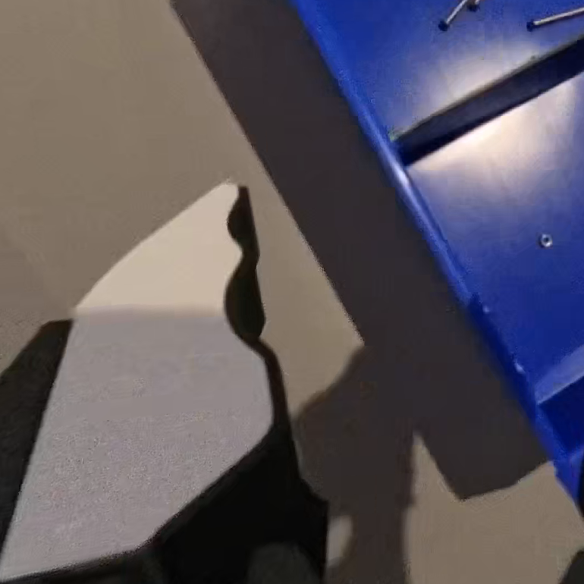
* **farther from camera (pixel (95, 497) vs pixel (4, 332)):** pixel (4, 332)
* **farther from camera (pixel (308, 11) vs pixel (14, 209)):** pixel (14, 209)
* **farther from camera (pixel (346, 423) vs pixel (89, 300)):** pixel (346, 423)
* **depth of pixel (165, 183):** 11 inches
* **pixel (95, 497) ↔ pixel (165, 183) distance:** 9 inches
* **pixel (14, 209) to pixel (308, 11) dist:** 7 inches
